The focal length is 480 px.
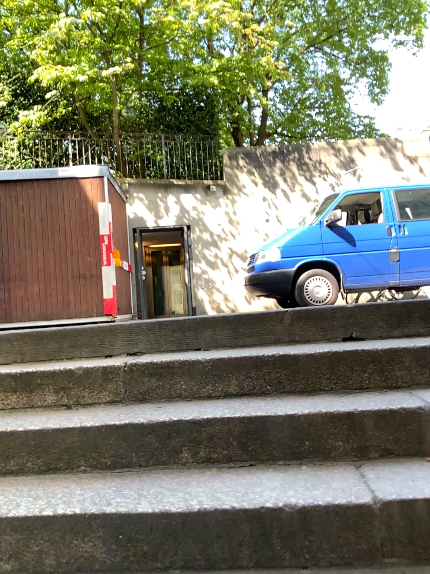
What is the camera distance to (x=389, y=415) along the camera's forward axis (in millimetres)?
1559

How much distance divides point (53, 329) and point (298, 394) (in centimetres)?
126

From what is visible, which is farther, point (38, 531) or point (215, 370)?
point (215, 370)

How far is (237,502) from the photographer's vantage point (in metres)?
1.30

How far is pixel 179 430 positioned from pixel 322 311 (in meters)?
0.94

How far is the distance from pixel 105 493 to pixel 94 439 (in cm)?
25

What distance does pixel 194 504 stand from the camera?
1315mm

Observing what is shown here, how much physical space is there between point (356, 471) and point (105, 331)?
4.40 feet

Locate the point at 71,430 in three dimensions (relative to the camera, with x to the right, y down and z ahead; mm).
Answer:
(-502, 505, 1656)

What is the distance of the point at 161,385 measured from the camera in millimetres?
1929

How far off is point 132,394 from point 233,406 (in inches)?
17.9

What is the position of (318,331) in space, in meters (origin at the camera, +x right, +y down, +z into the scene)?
(0.47, 0.21, 2.18)

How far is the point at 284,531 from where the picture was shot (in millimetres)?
1264

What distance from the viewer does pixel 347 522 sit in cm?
125

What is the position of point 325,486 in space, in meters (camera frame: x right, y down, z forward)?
(0.31, 0.57, 1.35)

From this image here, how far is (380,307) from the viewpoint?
7.28 feet

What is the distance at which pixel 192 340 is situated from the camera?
2246 millimetres

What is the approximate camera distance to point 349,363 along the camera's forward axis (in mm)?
1872

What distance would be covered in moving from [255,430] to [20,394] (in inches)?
40.0
